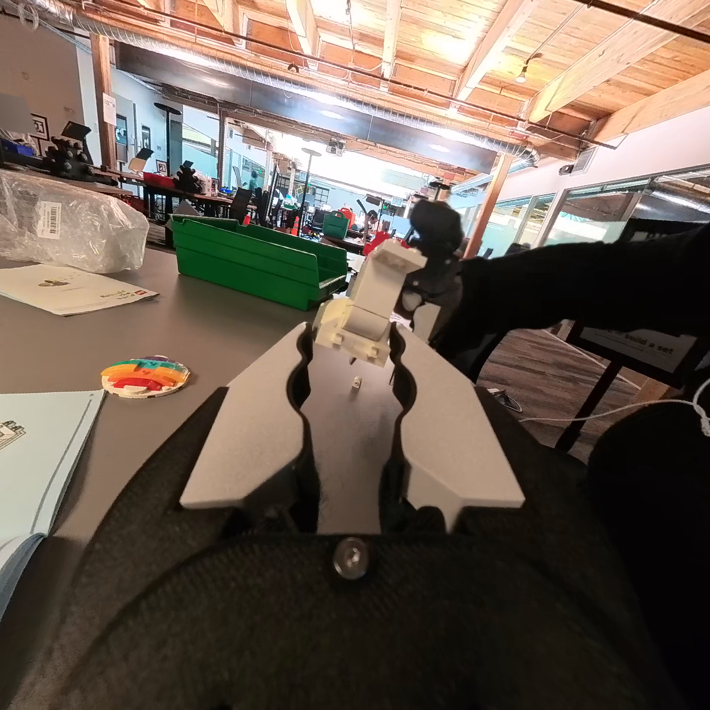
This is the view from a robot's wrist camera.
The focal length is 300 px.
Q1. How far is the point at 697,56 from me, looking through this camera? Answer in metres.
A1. 3.251

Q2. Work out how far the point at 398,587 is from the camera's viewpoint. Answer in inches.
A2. 1.8

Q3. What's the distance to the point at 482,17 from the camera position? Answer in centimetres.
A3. 353.5

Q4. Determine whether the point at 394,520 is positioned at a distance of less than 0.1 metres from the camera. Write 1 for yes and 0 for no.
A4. 0

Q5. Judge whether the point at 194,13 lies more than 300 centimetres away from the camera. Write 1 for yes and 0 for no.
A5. 1

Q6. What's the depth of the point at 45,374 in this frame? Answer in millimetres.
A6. 240

